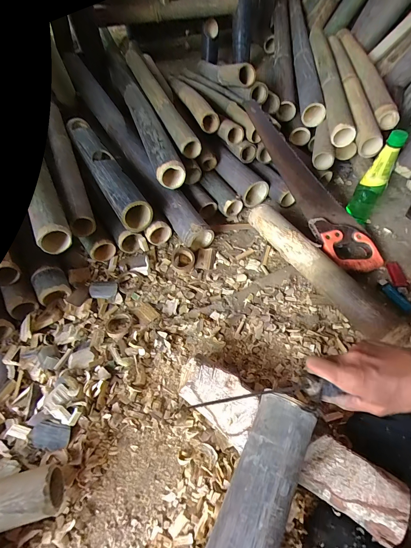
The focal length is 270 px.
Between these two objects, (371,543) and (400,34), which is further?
(400,34)

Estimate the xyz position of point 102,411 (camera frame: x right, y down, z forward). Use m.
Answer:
(-0.170, 0.227, 0.452)

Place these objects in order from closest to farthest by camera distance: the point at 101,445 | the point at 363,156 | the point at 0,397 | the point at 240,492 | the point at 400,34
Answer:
the point at 240,492 < the point at 101,445 < the point at 0,397 < the point at 363,156 < the point at 400,34

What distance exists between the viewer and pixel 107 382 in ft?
1.582

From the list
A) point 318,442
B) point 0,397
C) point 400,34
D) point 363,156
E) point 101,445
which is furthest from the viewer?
point 400,34

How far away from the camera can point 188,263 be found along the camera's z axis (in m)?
0.635

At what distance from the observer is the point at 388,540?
0.327 meters

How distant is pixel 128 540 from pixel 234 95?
1031mm

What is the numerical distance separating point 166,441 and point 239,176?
59.2 cm

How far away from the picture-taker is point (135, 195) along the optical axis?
59.7 centimetres

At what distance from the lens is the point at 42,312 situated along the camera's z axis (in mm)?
556

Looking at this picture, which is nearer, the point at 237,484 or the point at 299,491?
the point at 237,484

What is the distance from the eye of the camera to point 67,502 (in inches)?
15.34

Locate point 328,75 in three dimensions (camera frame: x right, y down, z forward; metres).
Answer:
(0.360, -0.580, 0.802)

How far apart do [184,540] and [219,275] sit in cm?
43.9

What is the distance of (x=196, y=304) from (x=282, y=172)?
0.381 m

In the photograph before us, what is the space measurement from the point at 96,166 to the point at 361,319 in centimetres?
67.5

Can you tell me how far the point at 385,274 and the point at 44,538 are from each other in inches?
28.99

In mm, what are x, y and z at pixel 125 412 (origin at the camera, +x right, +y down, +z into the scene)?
(-133, 229, 455)

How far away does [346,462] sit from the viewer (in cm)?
36.6

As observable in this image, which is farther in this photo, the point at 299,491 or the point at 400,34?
the point at 400,34

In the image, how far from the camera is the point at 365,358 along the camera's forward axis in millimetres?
338

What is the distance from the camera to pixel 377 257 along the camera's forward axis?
596 millimetres
